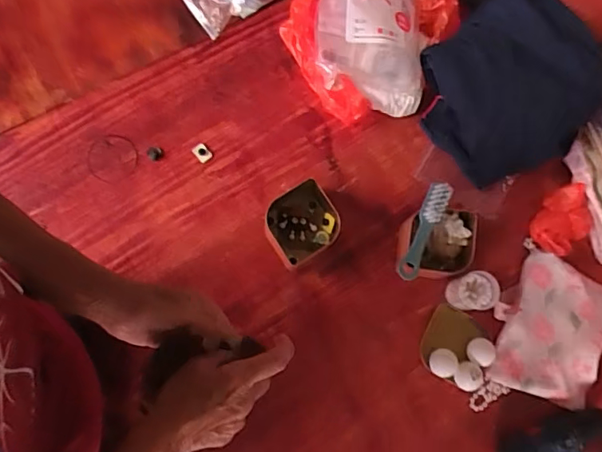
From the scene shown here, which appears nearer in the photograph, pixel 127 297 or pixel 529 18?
pixel 127 297

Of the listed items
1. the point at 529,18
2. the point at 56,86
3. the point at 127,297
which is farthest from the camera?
the point at 56,86

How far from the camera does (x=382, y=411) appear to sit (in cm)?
74.2

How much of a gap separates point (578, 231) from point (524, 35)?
1.020 feet

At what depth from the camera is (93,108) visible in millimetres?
809

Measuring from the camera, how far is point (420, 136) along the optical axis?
2.779ft

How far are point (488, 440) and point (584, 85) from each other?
1.712 ft

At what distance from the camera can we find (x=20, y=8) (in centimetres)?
82.9

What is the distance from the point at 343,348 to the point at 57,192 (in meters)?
0.478

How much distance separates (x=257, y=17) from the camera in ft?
2.825

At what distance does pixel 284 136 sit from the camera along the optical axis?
833mm

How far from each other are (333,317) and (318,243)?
0.112 meters

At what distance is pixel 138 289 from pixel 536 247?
61.9cm

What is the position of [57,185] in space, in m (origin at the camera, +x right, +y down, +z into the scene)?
(-0.360, -0.059, 0.777)

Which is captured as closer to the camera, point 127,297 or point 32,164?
point 127,297

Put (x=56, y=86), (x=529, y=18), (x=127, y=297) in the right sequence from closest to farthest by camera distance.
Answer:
(x=127, y=297), (x=529, y=18), (x=56, y=86)

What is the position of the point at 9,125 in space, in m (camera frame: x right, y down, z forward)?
(-0.437, -0.151, 0.791)

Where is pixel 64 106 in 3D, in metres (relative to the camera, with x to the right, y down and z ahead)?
(-0.364, -0.184, 0.810)

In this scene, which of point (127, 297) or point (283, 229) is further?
point (283, 229)

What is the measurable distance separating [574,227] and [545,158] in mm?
122

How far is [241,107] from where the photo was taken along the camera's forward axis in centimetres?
83.2

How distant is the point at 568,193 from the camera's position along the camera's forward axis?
32.71 inches

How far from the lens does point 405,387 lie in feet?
2.471
